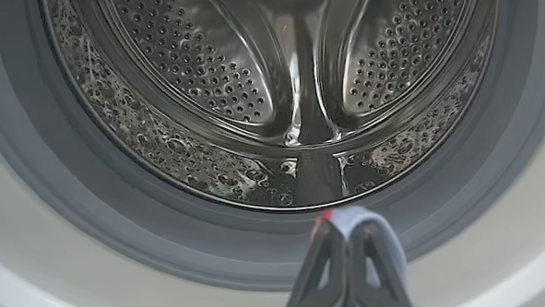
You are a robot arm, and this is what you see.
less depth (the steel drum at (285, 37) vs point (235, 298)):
Point (235, 298)
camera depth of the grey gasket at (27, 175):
10.8 inches
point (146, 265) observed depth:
11.8 inches
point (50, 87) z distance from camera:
11.4 inches
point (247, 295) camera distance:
12.3 inches
